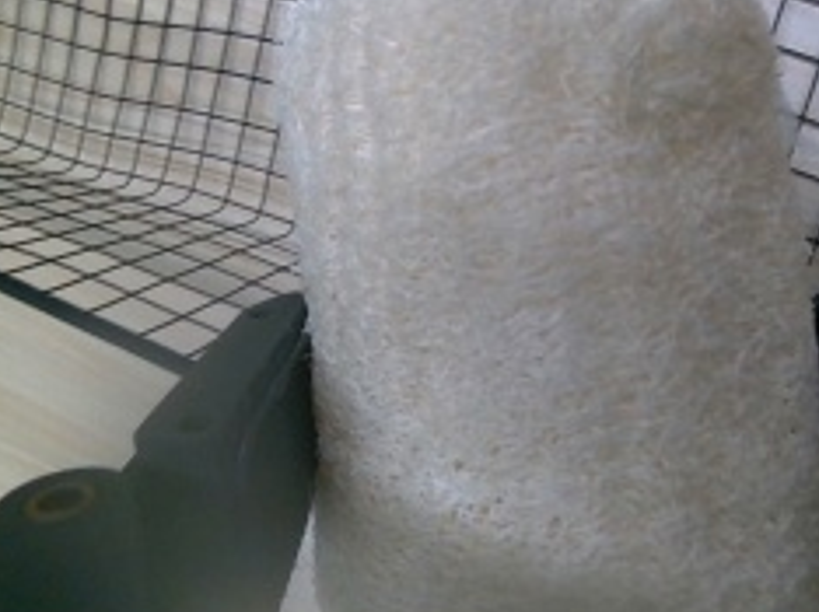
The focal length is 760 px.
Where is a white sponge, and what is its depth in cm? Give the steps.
Pixel: (575, 512)
Edges: (316, 342), (807, 291)
Size in the image = sqrt((807 - 316)^2 + (342 - 291)^2) = 494 px
Real size: about 5.4 cm
Distance = focal length * real size / size in the image = 760 * 5.4 / 494 = 8.3 cm
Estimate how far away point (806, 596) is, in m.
0.082
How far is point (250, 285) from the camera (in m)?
0.246
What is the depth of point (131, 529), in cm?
6.1
